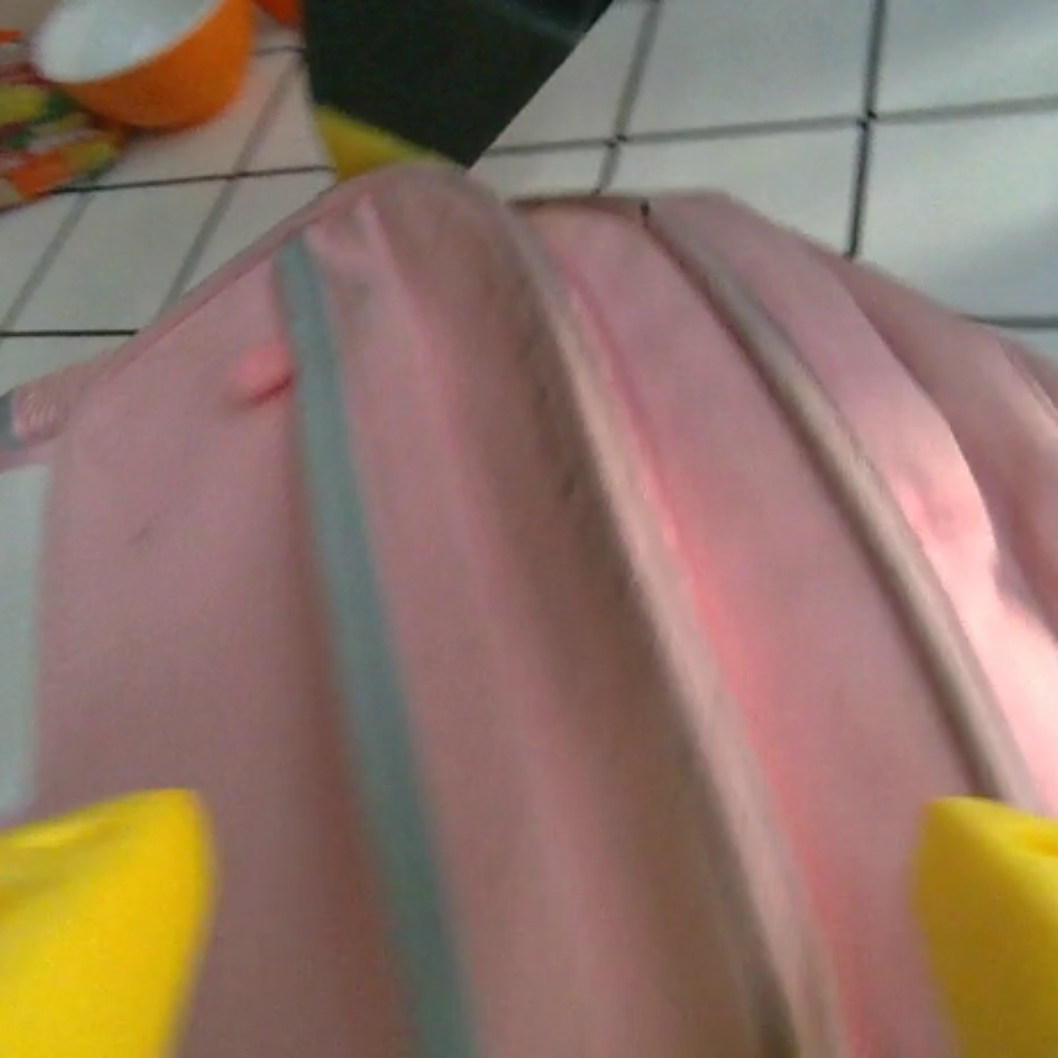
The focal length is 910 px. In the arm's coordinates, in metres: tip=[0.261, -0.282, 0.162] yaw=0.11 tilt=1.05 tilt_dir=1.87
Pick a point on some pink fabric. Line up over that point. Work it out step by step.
Pink fabric: at (571, 532)
Spot straight below the gripper: (619, 888)
Offset right in the picture ~ -0.005 m
Offset up in the picture ~ 0.052 m
Picture right, in the arm's axes = (cos(yaw), sin(yaw)) = (cos(0.11), sin(0.11)) = (0.994, 0.110)
Picture up, in the arm's axes = (-sin(yaw), cos(yaw)) = (-0.110, 0.994)
Move = offset right * picture right + offset up * picture up = -0.005 * (0.994, 0.110) + 0.052 * (-0.110, 0.994) = (-0.011, 0.051) m
New position = tip + move = (0.261, -0.282) + (-0.011, 0.051) = (0.250, -0.231) m
Length of the move = sqrt((-0.011)**2 + 0.051**2) = 0.052 m
Already lined up (within 0.02 m)? 0.052 >= 0.02, so no
